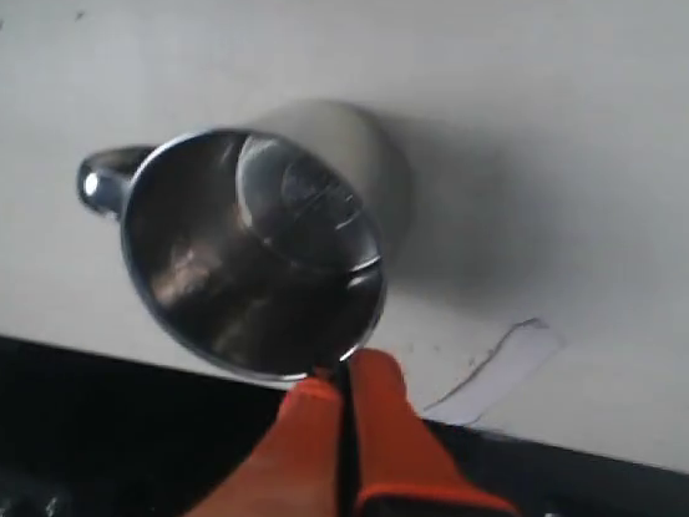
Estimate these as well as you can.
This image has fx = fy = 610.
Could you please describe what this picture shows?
A gripper is at the rim of a tilted metal mug with a handle, over a pale surface with a dark area along the bottom of the view.
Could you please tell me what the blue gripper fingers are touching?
The gripper fingers are actually orange-red rather than blue, and they are at the rim of a metal mug.
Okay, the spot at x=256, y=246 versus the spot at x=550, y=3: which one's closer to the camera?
The spot at x=550, y=3 is in front.
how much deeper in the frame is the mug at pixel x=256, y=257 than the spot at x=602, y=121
Looks like 3.8 centimetres.
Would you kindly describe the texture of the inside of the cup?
Smooth, shiny metal
